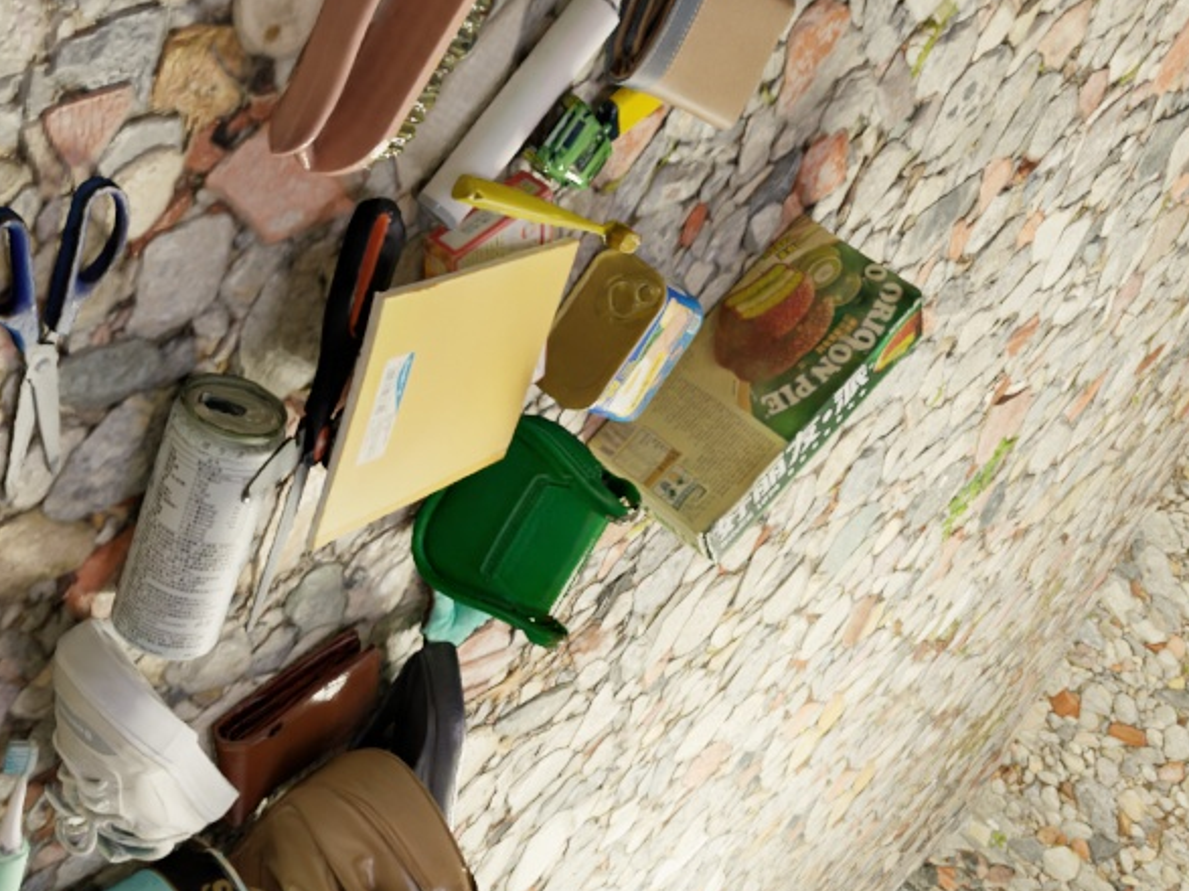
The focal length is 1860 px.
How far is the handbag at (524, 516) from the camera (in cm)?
116.6
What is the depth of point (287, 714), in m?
1.186
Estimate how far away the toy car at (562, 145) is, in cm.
100.0
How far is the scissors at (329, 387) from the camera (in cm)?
93.8
